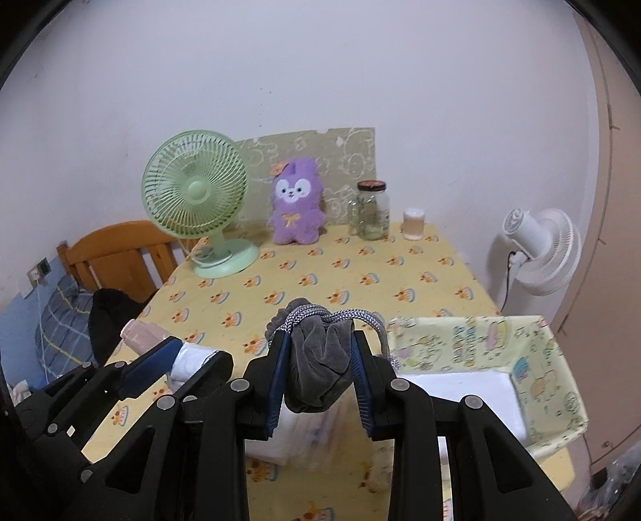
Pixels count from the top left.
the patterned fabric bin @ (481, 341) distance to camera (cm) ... 23
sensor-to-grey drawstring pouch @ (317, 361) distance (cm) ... 11
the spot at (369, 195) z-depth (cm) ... 55
